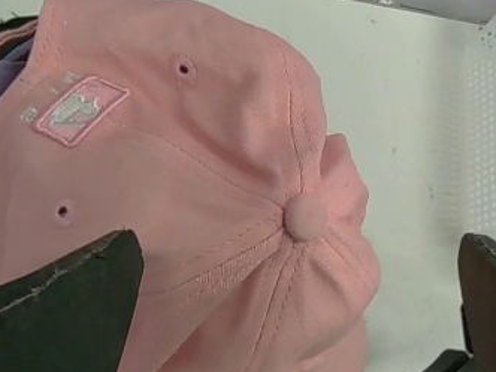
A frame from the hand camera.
<question>How much more must the gripper move forward for its fingers to be level with the pink hat?</question>
<answer>41 millimetres</answer>
<question>Tell me the sideways offset of the pink hat relative to the end effector.</question>
<answer>Left 34 millimetres</answer>
